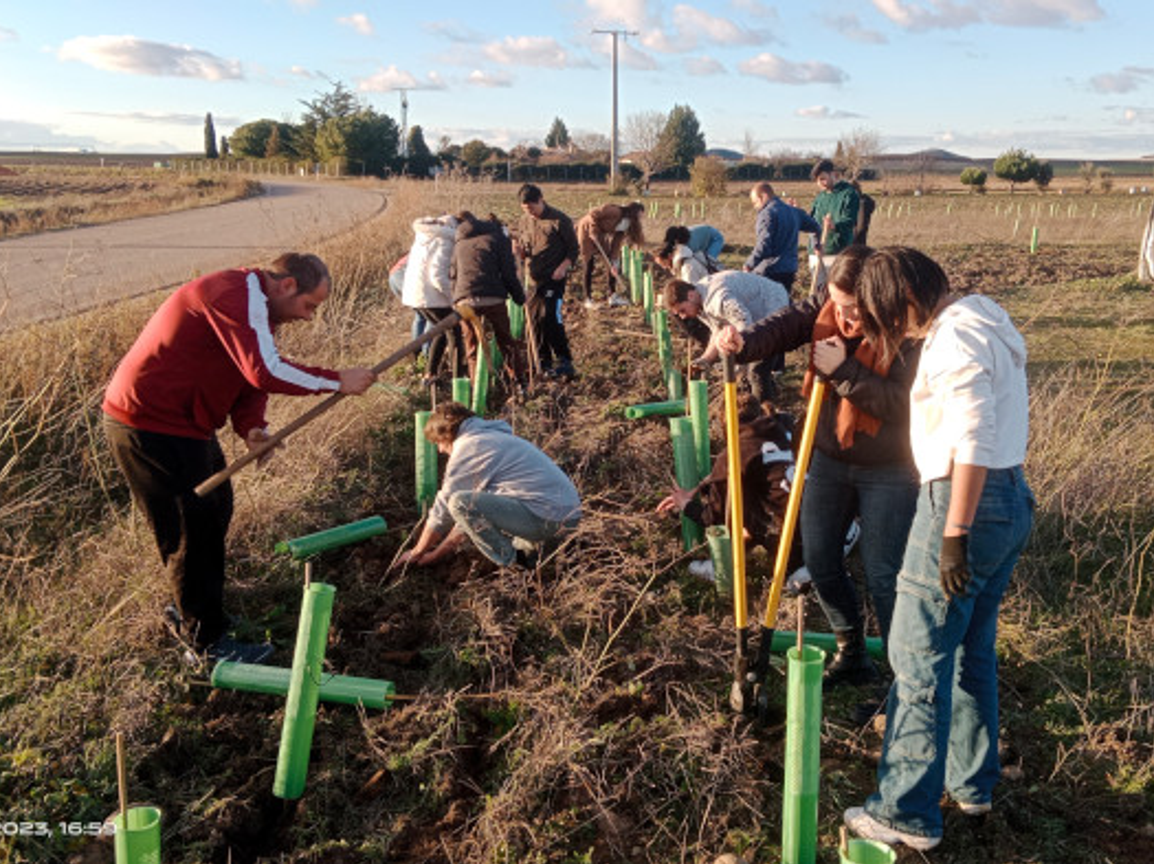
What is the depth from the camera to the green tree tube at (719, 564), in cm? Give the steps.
Edges: (716, 525), (727, 595)
True span across the line of sight ≈ 28.2 cm
Span in the image = √((727 - 716)² + (595 - 525)²) = 71 px
Focal length ≈ 990 px
Depth = focal length · true span / span in the image = 990 · 28.2 / 71 = 393.2 cm
